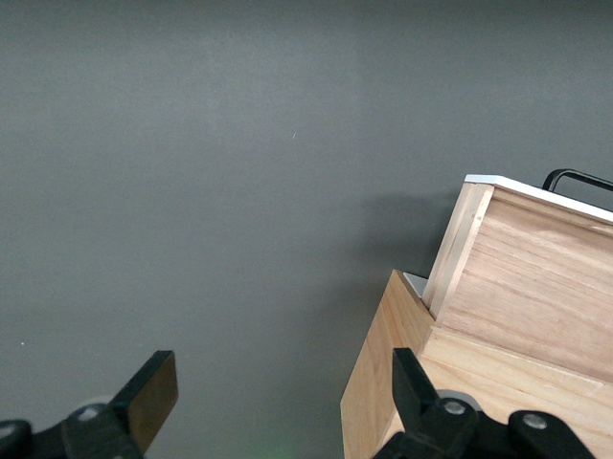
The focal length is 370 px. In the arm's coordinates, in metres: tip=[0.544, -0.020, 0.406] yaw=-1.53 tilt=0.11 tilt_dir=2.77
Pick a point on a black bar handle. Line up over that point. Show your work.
Black bar handle: pixel (579, 176)
Spot straight below the gripper: (314, 224)
Error right in the picture ~ 0.296 m
Error up in the picture ~ 0.073 m
Picture right, in the arm's axes = (cos(yaw), sin(yaw)) = (cos(-1.53), sin(-1.53)) = (0.041, -0.999)
Picture up, in the arm's axes = (-sin(yaw), cos(yaw)) = (0.999, 0.041)
Move = error right * picture right + error up * picture up = 0.296 * (0.041, -0.999) + 0.073 * (0.999, 0.041) = (0.085, -0.293) m
Target = tip + move = (0.544, -0.020) + (0.085, -0.293) = (0.629, -0.313) m
Length of the move = sqrt(0.085**2 + (-0.293)**2) = 0.305 m
Lined up to begin with (within 0.02 m)? 0.305 >= 0.02, so no
